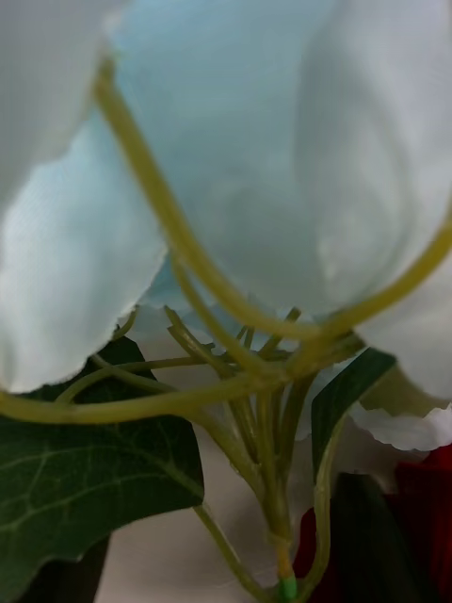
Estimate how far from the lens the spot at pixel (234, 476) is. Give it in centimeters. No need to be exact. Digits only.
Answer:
12
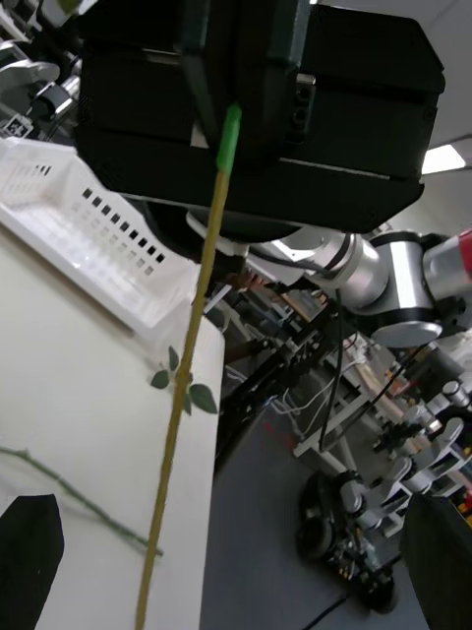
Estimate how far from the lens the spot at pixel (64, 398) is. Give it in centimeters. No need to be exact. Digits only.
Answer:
43
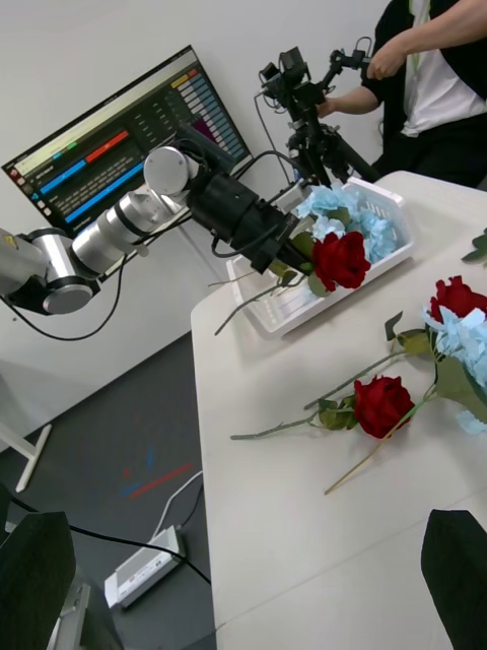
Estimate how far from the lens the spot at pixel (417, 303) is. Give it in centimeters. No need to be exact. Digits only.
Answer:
67
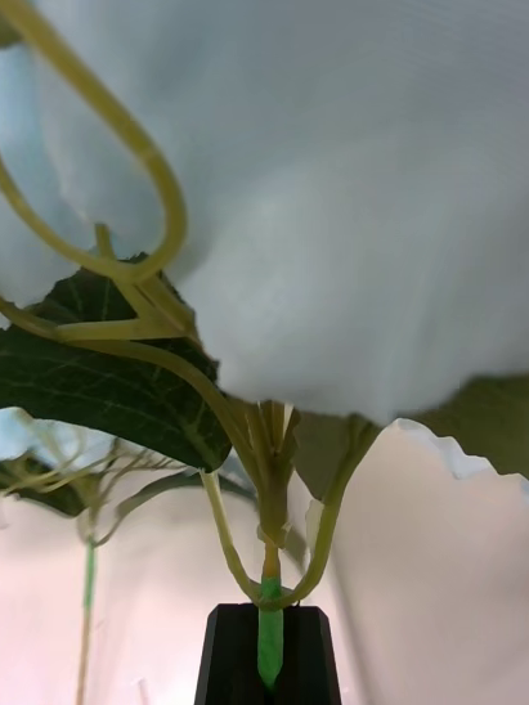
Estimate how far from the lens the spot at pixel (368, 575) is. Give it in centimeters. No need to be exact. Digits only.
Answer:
30
